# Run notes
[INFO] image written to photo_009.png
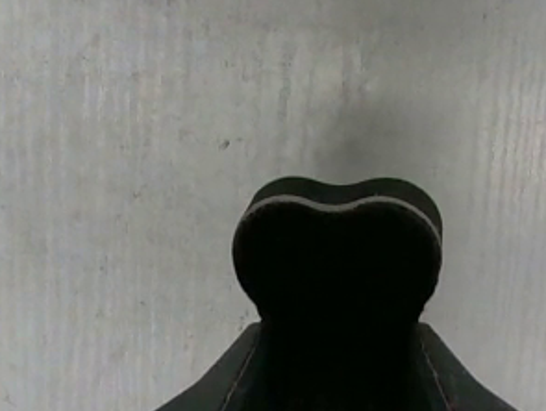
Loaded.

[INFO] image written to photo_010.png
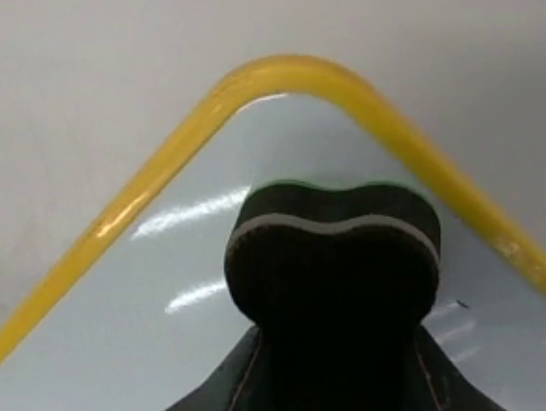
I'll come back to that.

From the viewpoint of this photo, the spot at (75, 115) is 42.7 cm away.
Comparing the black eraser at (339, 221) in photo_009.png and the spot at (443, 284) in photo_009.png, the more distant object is the spot at (443, 284) in photo_009.png.
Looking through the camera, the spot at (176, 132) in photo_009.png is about 21.5 cm away.
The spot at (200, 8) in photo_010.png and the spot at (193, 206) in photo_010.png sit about 22.4 cm from each other.
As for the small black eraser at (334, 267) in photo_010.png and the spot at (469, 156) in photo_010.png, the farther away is the spot at (469, 156) in photo_010.png.
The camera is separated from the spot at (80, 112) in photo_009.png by 21.9 cm.
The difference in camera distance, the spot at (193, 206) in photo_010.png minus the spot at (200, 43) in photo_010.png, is -20.0 cm.
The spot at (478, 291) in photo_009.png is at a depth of 20.6 cm.
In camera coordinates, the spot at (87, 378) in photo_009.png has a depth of 23.2 cm.
